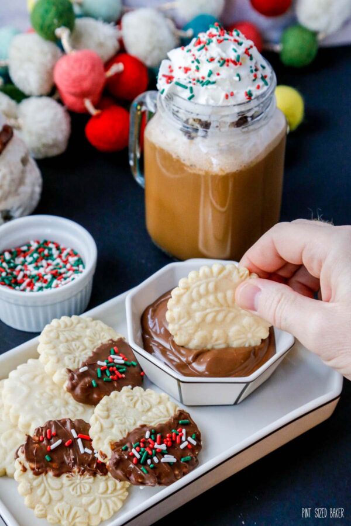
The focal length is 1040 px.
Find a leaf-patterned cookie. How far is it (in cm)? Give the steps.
Location: (212, 311)
Edge pixels: (172, 291), (266, 336)
Span in pixels = √((266 − 172)² + (336 − 291)²) = 104 px
True span ≈ 5.5 cm
Depth = focal length × true span ÷ span in pixels = 1040 × 5.5 ÷ 104 = 55.0 cm
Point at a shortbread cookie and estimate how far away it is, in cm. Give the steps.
Location: (145, 438)
Edge pixels: (95, 411), (196, 464)
Span in pixels = √((196 − 95)² + (464 − 411)²) = 114 px
True span ≈ 5.9 cm
Depth = focal length × true span ÷ span in pixels = 1040 × 5.9 ÷ 114 = 53.8 cm
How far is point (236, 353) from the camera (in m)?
0.552
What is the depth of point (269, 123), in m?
0.599
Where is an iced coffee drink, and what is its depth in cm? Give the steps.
Location: (213, 149)
Edge pixels: (206, 256), (222, 28)
Span in pixels = √((222 − 206)² + (256 − 28)²) = 229 px
True span ≈ 13.0 cm
Depth = focal length × true span ÷ span in pixels = 1040 × 13.0 ÷ 229 = 59.0 cm
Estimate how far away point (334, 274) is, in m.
0.517
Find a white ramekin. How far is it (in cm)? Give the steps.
Location: (170, 376)
Edge pixels: (131, 290), (244, 398)
Span in pixels = √((244 − 131)² + (398 − 290)²) = 156 px
True span ≈ 8.3 cm
Depth = focal length × true span ÷ span in pixels = 1040 × 8.3 ÷ 156 = 55.3 cm
